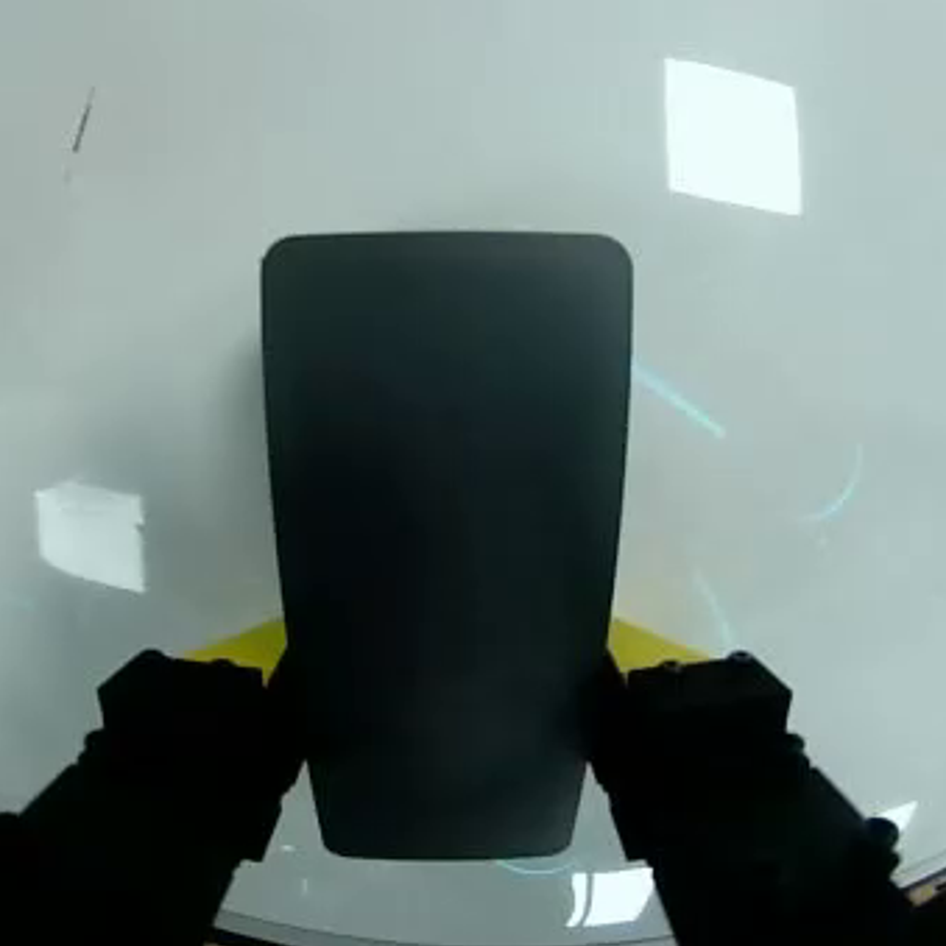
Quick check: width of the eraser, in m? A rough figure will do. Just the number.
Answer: 0.05
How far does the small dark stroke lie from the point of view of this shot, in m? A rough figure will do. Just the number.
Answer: 0.11
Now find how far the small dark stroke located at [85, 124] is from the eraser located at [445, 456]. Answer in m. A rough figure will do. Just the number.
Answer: 0.11
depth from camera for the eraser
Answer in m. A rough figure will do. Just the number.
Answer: 0.08
